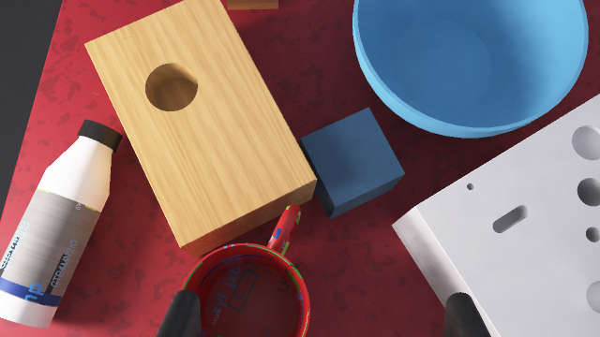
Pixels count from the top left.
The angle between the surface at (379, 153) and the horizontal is 0°.
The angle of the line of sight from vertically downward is 14°.
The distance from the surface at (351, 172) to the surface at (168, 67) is 0.15 metres.
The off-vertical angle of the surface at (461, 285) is 1°.
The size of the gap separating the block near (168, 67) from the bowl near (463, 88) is 0.07 metres.
